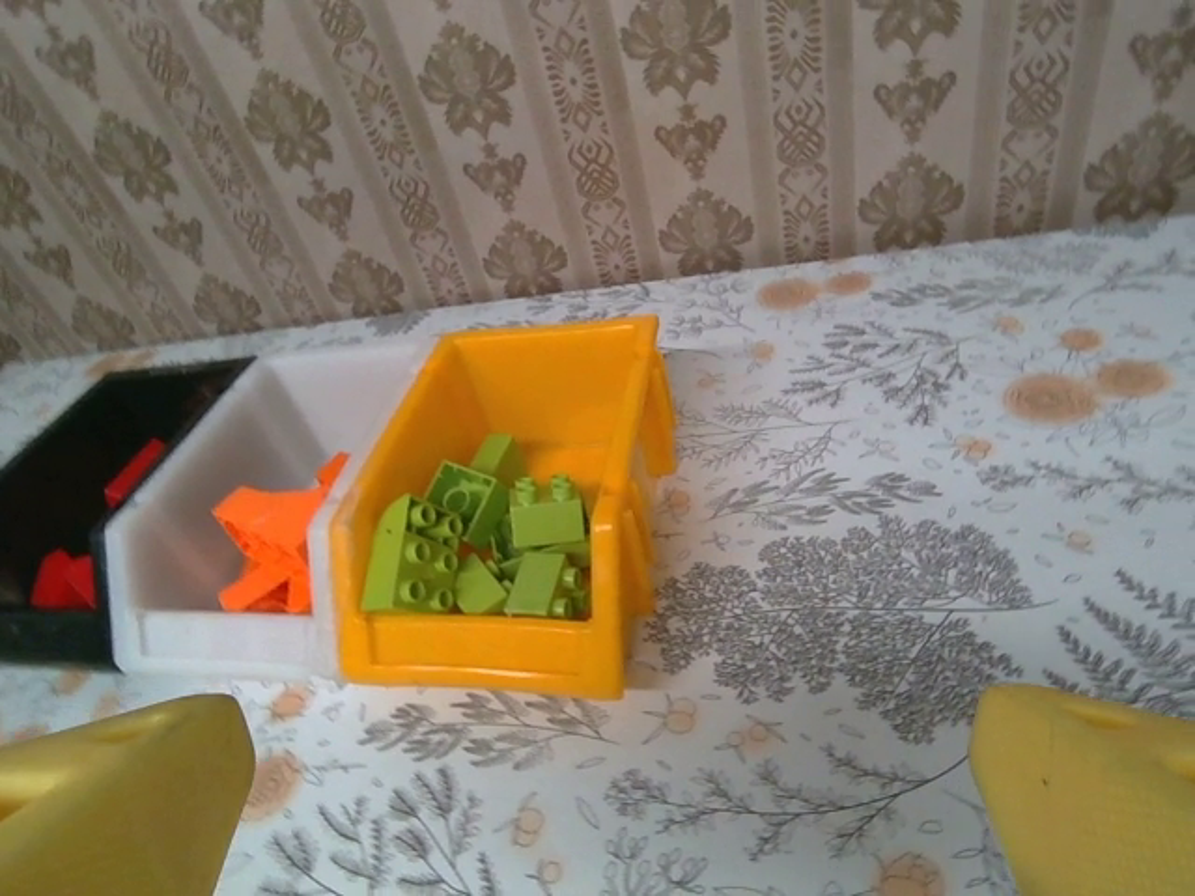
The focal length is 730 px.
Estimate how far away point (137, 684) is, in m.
0.36
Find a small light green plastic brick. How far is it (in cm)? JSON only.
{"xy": [462, 490], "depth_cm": 34.1}
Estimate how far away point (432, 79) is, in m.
0.49
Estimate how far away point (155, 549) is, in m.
0.34
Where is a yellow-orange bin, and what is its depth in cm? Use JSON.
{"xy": [579, 392], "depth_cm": 39.2}
